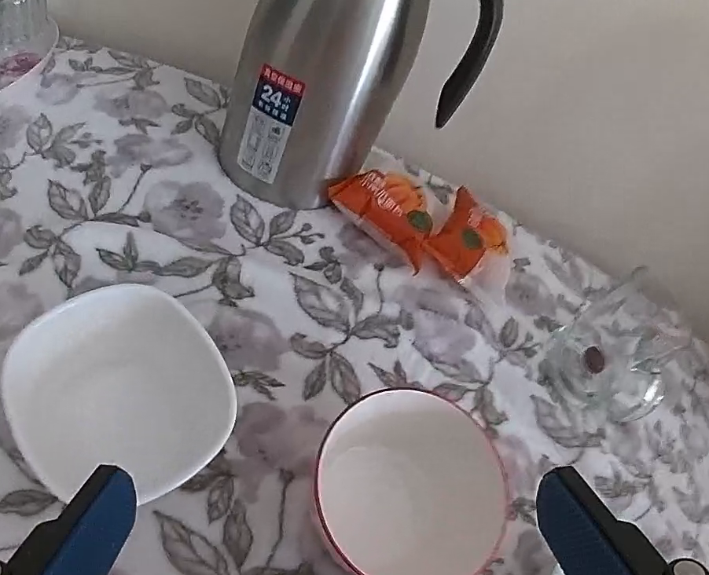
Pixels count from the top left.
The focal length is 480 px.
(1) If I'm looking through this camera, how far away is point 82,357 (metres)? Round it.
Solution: 0.25 m
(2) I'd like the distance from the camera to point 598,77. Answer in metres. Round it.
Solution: 0.40 m
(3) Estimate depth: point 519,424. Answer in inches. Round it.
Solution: 14 in
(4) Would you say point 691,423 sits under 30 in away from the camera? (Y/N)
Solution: Y
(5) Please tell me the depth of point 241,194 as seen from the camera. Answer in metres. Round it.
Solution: 0.39 m
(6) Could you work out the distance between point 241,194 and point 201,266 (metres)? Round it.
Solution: 0.09 m
